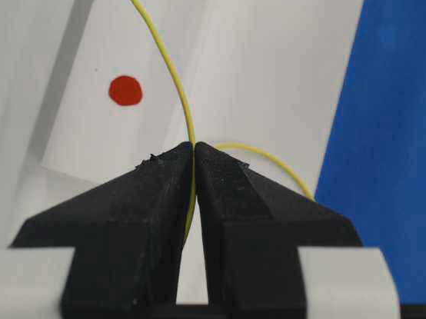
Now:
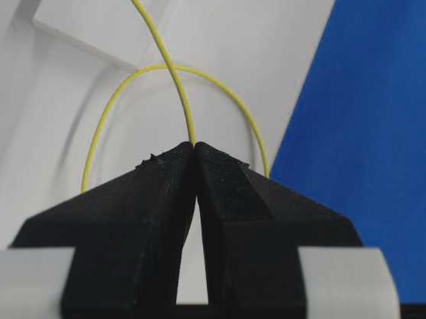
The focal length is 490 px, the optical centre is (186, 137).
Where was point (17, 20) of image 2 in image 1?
[28, 163]
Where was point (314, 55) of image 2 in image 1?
[330, 140]
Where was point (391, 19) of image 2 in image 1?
[409, 86]
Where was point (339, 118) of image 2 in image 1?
[364, 201]
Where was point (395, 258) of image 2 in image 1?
out of view
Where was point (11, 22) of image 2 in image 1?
[22, 167]
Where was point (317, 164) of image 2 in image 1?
hidden
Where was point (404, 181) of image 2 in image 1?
out of view
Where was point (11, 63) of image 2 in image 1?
[27, 206]
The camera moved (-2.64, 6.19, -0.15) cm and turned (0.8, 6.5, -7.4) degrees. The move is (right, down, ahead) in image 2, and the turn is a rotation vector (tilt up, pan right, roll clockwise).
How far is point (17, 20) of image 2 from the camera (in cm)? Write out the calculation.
Same point in image 1: (28, 163)
Lens distortion: small
With the camera's turn undone = (28, 163) rotated by (-0.8, -6.5, 7.4) degrees = (-39, 146)
Parallax in y = 146 - 20 = 126 px
Pixels from centre = 146 - 137 = 9 px
Depth = (focal length · move down - pixels from centre · move ahead) / parallax = (490 · 6.19 - 9 · (-0.15)) / 126 = (3033.1 - (-1.35)) / 126 = 3034.45 / 126 = 24.1 cm
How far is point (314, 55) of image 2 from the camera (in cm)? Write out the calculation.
Same point in image 1: (330, 140)
Lens distortion: small
With the camera's turn undone = (330, 140) rotated by (-0.8, -6.5, 7.4) degrees = (270, 161)
Parallax in y = 161 - 55 = 106 px
Pixels from centre = 161 - 137 = 24 px
Depth = (focal length · move down - pixels from centre · move ahead) / parallax = (490 · 6.19 - 24 · (-0.15)) / 106 = (3033.1 - (-3.6)) / 106 = 3036.7 / 106 = 28.6 cm
